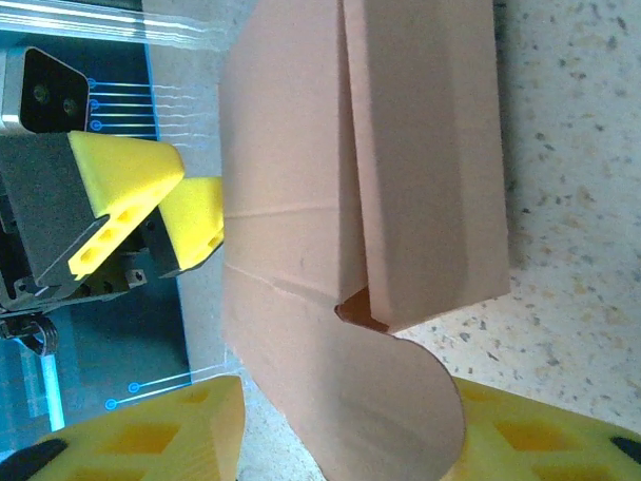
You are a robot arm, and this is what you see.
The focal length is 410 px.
Question: What's the range from the camera to the box located at x=294, y=143? Answer in a sentence.
Answer: The estimated depth of the box located at x=294, y=143 from the camera is 4.6 in.

Question: Depth of the surface at x=221, y=349 from the viewer? Answer in a sentence.
Answer: The camera sees the surface at x=221, y=349 at a depth of 19.0 in.

Question: If I'm looking through this camera, how far away is the surface at x=561, y=241? Answer in a sentence.
Answer: From the viewpoint of this photo, the surface at x=561, y=241 is 4.2 in away.

Question: Need to know if the surface at x=543, y=69 is further from the camera than the surface at x=101, y=426. Answer yes or no.
Answer: yes

Question: Depth of the surface at x=252, y=230 from the viewer? Answer in a sentence.
Answer: Measured from the camera, the surface at x=252, y=230 is 6.4 in away.

Question: For this image, is the surface at x=90, y=289 less than 3 in away from the camera? Answer yes or no.
Answer: no

Question: distance from camera to the surface at x=136, y=258? Answer in a sentence.
Answer: The surface at x=136, y=258 is at a depth of 10.0 in.

Question: how far away is the surface at x=252, y=230 from the box located at x=294, y=143
Answer in a sentence.
Answer: The distance of the box located at x=294, y=143 from the surface at x=252, y=230 is about 2.1 in.

